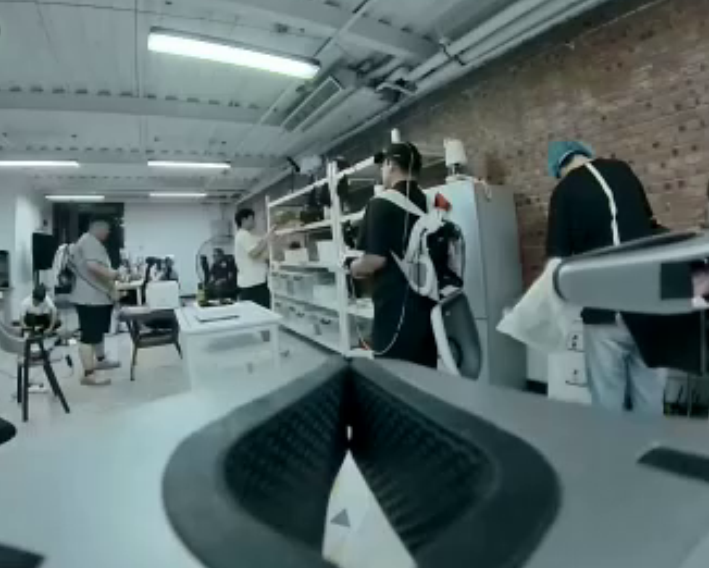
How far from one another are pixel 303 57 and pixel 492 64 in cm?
148.1

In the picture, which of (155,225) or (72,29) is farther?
(155,225)

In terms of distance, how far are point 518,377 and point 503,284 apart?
0.715m

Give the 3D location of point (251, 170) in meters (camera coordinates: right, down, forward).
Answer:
(-1.753, -1.853, 5.100)

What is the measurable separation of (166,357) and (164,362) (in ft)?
0.619

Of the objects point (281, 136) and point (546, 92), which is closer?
point (546, 92)

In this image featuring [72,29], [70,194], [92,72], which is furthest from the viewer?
[70,194]

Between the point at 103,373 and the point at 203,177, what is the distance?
3.468m

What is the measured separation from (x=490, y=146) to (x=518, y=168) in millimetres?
302

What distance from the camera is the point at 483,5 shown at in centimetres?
180.4

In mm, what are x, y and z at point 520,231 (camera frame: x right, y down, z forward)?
(1204, -333, 2224)

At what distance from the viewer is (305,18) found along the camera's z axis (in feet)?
5.410

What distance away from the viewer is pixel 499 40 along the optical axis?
1.730 m

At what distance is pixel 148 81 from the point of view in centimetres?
242.7

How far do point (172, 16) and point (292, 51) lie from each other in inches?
40.61

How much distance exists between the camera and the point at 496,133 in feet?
7.200

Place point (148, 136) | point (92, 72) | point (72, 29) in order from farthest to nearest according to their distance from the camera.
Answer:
point (148, 136)
point (92, 72)
point (72, 29)

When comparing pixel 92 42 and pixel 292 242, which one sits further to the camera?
pixel 292 242

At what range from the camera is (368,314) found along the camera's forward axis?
9.428 feet

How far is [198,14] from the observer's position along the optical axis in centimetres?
163.5

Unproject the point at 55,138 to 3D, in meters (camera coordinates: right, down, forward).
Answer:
(-4.226, -1.775, 3.252)

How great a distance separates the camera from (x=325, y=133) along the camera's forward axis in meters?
3.833

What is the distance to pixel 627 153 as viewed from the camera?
1518 mm
